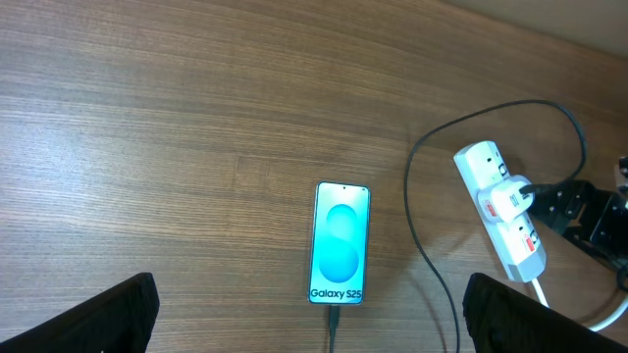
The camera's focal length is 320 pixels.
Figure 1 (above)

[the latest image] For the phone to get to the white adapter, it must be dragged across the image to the right.
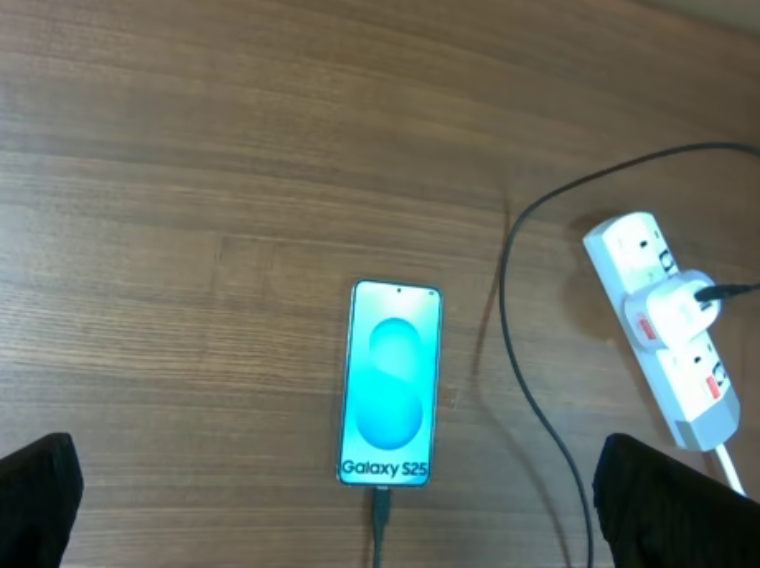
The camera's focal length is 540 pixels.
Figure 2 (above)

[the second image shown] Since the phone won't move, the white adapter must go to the left in the image to meet it.
